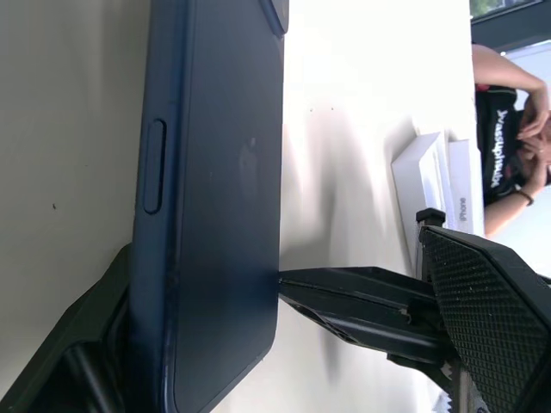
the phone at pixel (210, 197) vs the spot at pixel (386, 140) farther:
the spot at pixel (386, 140)
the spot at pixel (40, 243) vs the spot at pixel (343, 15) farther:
the spot at pixel (343, 15)
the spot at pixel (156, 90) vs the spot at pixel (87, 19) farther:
the spot at pixel (87, 19)
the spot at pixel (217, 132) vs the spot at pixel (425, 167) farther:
the spot at pixel (425, 167)
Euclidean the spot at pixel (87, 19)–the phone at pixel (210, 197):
6 centimetres
